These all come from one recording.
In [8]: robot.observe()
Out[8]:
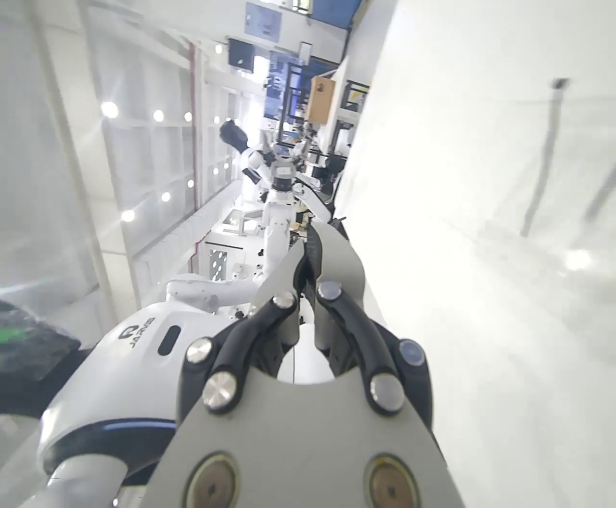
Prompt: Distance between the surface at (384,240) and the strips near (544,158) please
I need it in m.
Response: 0.23 metres

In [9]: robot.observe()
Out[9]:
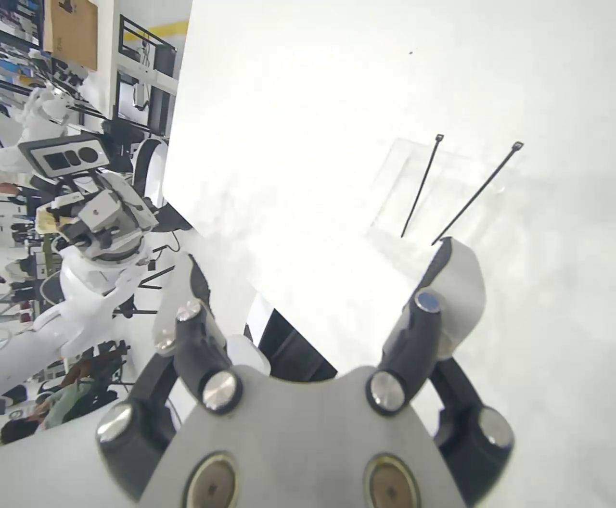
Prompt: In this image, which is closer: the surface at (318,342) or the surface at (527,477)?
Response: The surface at (527,477)

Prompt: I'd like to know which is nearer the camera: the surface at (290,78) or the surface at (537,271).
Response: The surface at (537,271)

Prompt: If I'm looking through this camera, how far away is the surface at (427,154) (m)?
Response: 0.21 metres

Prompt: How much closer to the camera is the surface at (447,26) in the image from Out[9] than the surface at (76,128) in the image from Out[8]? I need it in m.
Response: 2.63 metres

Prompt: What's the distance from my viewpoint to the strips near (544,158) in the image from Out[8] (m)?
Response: 0.16 metres

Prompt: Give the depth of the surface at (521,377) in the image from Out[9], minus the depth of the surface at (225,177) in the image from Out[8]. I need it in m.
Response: -5.80 metres

